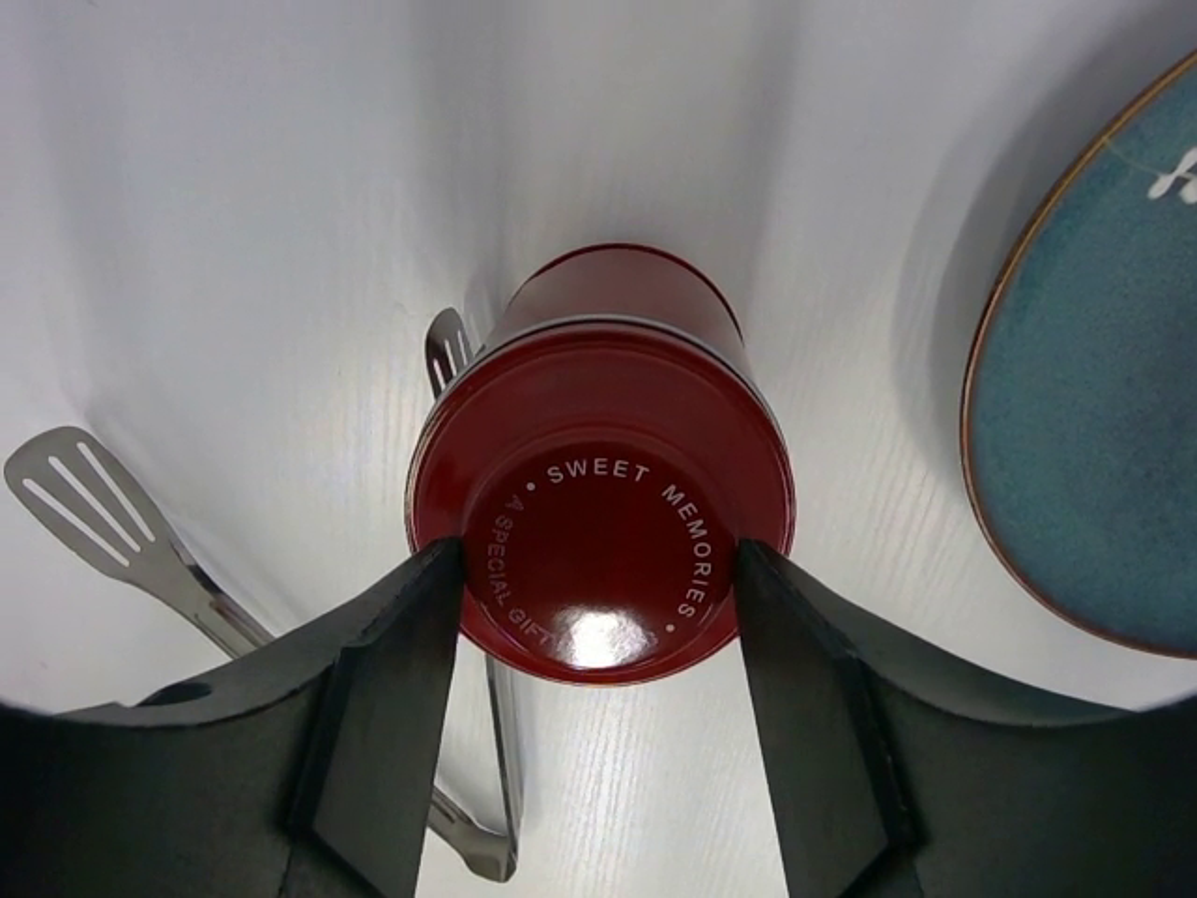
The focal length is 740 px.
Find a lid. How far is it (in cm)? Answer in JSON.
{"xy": [601, 459], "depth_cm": 13.7}
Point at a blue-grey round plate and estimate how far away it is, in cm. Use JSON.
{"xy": [1078, 421], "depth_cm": 23.7}
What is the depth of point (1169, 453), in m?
0.244
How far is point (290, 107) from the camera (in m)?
0.223
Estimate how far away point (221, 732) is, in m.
0.057
